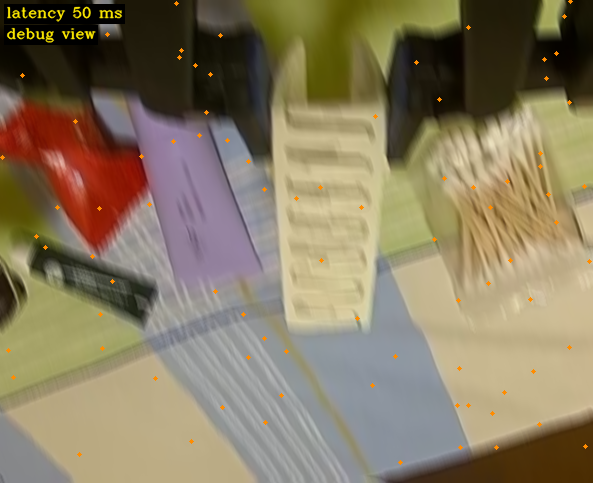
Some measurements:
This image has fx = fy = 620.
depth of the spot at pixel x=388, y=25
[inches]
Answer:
9.2
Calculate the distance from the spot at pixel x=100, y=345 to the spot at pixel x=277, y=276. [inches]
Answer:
4.7
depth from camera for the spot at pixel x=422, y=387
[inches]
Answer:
13.2
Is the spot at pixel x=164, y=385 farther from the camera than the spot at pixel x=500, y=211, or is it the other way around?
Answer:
spot at pixel x=164, y=385
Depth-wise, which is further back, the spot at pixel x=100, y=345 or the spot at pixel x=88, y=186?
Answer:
spot at pixel x=100, y=345
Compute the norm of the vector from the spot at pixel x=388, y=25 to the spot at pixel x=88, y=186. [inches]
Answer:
5.5
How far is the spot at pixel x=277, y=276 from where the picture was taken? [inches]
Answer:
12.1
